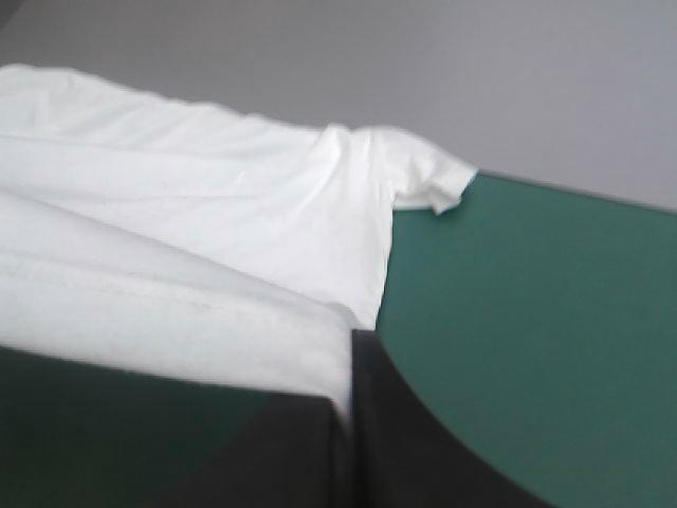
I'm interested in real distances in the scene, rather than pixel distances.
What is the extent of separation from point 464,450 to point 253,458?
29mm

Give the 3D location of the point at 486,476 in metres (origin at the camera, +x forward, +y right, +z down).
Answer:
(0.066, 0.019, 0.031)

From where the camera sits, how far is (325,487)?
64 millimetres

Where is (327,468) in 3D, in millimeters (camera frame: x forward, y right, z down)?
(69, -1, 32)

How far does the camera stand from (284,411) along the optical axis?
83 millimetres

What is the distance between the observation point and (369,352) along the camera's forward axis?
0.343 feet

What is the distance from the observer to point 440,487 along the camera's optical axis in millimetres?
63

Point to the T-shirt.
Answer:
[213,212]

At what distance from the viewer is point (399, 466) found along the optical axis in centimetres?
6.8

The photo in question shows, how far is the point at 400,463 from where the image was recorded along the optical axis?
0.227 feet

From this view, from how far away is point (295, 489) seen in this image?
62 millimetres

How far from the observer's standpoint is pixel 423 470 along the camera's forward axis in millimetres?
67
